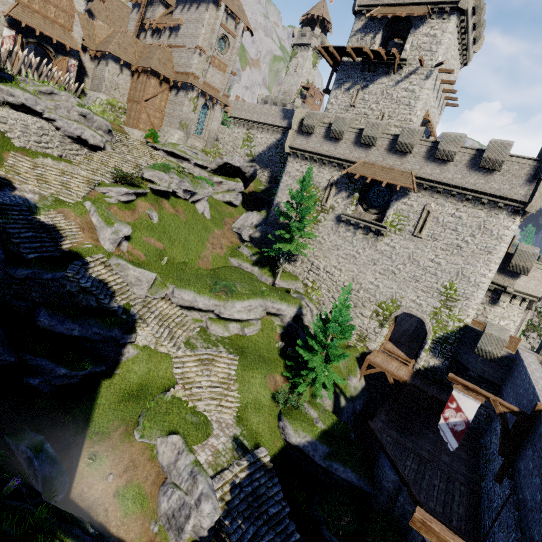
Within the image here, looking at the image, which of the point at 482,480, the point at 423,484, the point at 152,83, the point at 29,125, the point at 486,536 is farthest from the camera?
the point at 152,83

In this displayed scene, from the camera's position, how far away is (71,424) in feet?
52.1

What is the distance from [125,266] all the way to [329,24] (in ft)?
246

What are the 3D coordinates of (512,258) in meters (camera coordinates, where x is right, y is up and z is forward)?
(18.78, 1.04, 25.50)

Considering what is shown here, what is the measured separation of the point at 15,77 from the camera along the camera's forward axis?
20901mm

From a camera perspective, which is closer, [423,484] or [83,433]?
[83,433]

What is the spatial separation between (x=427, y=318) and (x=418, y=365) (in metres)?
3.77

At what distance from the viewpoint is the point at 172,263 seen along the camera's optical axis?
25.3 meters

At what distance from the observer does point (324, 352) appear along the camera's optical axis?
22.0 m

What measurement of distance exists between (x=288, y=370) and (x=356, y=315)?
8.52 metres

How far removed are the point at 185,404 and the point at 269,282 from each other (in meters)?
13.6

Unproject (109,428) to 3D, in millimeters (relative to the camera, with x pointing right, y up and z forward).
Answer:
(-8029, -7761, 16074)

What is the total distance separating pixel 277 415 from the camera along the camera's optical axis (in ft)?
67.4

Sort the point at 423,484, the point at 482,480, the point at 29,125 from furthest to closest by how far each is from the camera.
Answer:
the point at 29,125, the point at 482,480, the point at 423,484

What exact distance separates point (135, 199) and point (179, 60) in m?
20.4

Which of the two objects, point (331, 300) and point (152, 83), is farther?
point (152, 83)

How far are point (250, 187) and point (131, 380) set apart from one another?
110 ft

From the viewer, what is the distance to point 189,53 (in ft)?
111

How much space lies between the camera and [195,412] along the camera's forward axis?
18235 mm

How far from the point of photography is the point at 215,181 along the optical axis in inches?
1440

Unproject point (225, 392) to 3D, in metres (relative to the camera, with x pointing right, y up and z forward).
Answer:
(-2.80, -7.32, 19.78)

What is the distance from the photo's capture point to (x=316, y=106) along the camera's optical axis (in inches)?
2891
